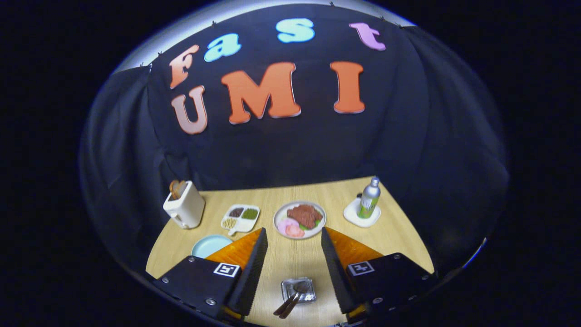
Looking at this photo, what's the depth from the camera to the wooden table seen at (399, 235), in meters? About 0.383m.
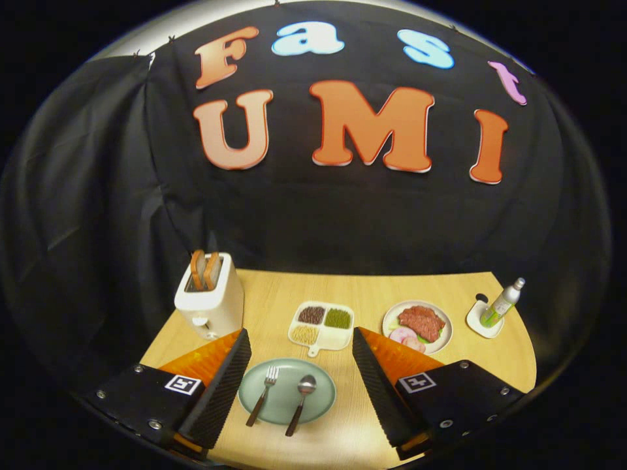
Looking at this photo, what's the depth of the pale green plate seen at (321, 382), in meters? About 0.346m.
